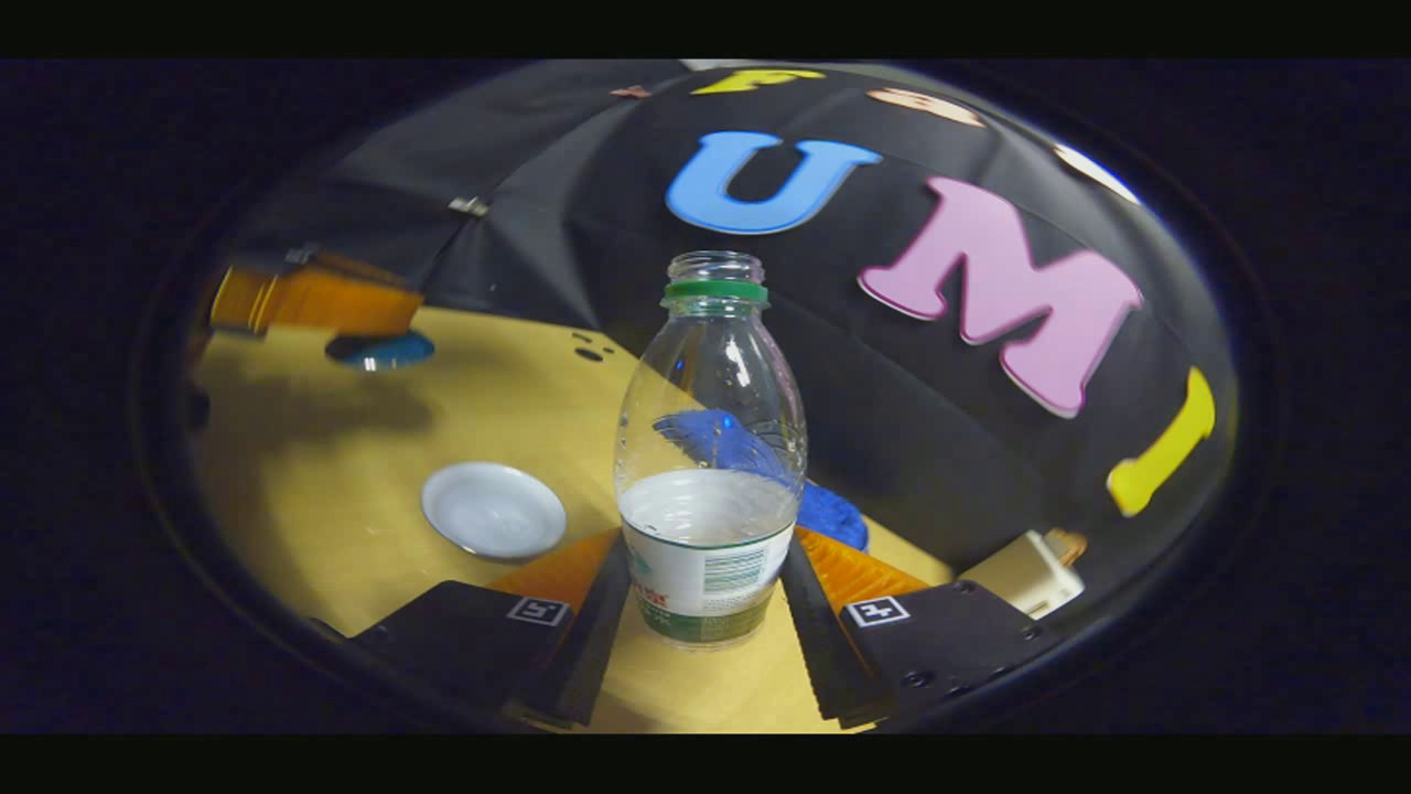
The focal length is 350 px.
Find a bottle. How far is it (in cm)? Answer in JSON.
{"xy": [712, 433], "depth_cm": 9.8}
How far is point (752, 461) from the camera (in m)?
0.100
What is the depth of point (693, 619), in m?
0.106
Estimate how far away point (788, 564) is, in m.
0.118
